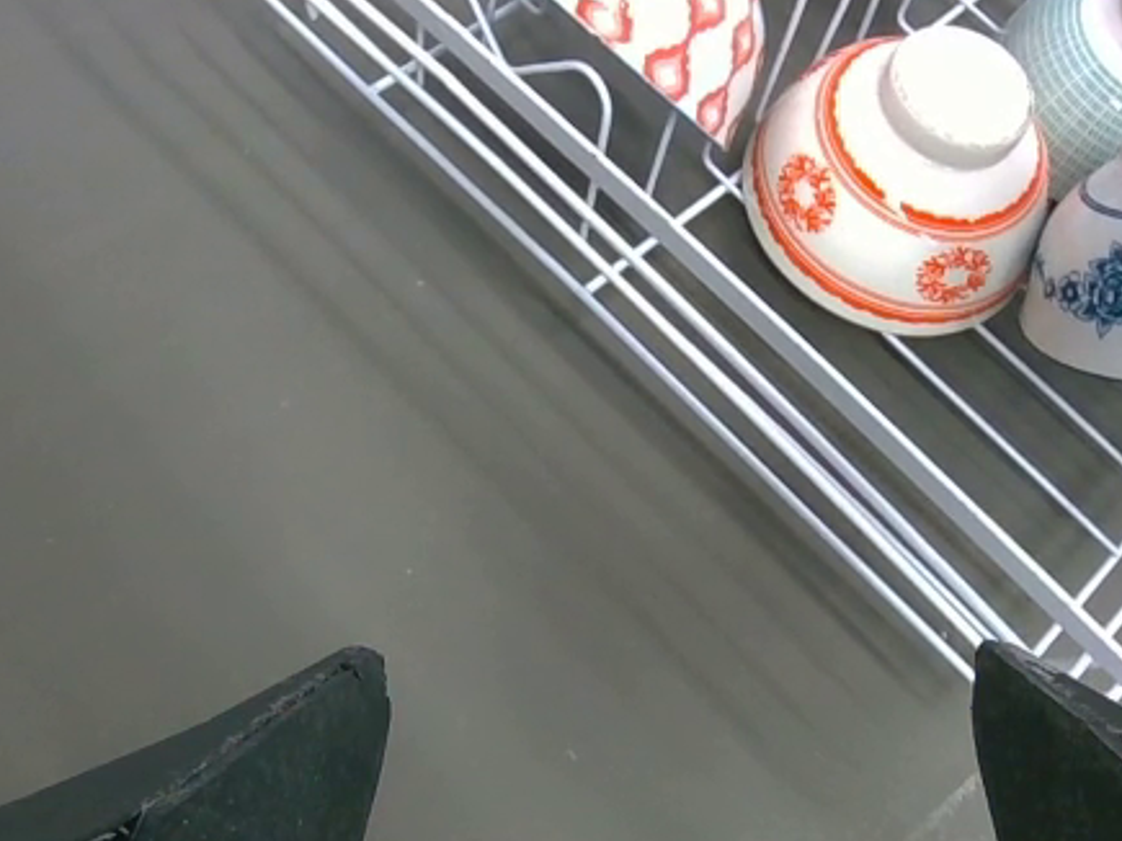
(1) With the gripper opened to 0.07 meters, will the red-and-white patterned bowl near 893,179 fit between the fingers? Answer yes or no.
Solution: No
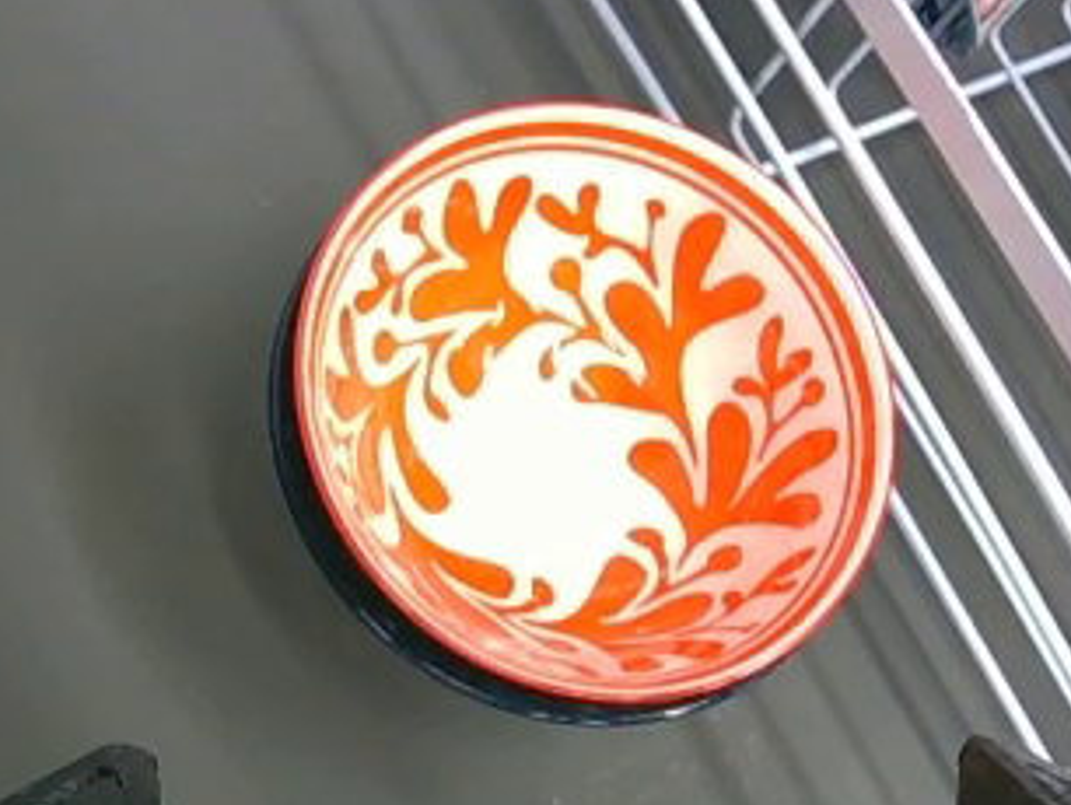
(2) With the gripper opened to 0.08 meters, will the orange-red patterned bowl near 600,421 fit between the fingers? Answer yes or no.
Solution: No
